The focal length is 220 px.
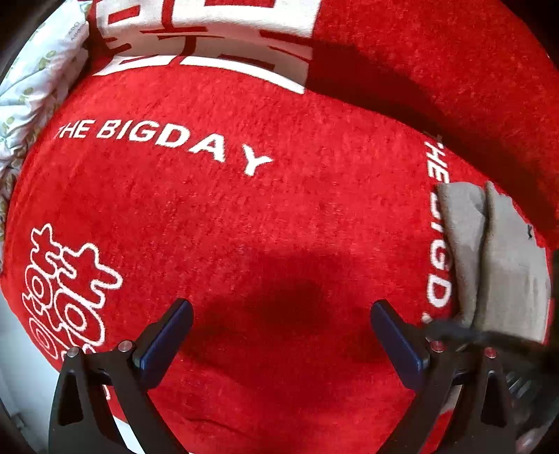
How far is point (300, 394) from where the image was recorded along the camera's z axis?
0.137 m

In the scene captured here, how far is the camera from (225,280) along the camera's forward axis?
0.157m

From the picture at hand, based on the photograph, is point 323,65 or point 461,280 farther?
point 323,65

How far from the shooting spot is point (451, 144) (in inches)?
7.96

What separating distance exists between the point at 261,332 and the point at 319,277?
0.203 ft

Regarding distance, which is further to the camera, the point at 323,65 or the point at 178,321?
the point at 323,65

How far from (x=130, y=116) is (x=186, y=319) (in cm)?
21.3

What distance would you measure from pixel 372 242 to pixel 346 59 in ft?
0.613

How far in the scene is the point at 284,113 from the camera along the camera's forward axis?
7.99 inches

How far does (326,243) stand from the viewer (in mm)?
172

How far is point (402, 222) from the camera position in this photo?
173 millimetres

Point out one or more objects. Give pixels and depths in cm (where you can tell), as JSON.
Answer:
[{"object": "red plush cloth", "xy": [280, 227], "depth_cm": 17.9}, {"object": "pale patterned fabric", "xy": [38, 80]}]

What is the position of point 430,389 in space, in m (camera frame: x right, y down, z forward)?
(0.049, 0.051, 0.044)

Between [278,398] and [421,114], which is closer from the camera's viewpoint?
[278,398]

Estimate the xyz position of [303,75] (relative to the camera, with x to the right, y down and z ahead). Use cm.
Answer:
(2.7, -20.0, 21.1)

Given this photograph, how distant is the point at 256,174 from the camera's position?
0.182 metres

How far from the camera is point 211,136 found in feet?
0.569

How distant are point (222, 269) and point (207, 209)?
49mm
